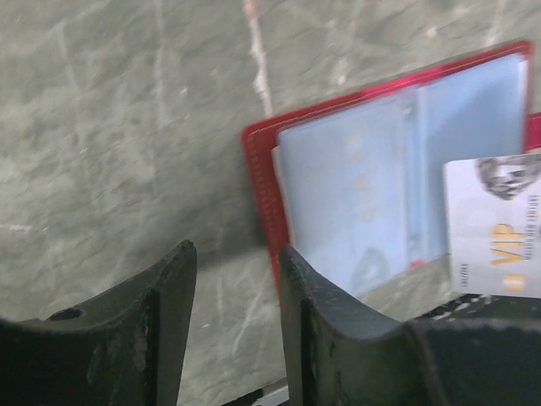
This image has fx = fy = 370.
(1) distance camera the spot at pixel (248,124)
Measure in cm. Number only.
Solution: 15
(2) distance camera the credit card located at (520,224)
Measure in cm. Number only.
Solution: 17
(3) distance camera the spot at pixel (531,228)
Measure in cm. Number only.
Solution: 17
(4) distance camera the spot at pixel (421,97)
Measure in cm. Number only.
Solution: 17
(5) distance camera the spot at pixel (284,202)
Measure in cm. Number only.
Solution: 16
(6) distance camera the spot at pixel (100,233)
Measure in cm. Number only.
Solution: 14
